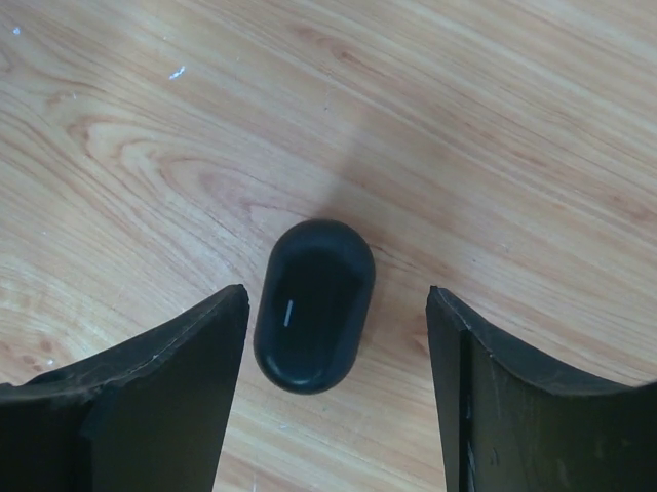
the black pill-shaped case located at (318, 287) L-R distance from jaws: Left by 0.4 cm.
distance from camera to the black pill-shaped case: 15.3 cm.
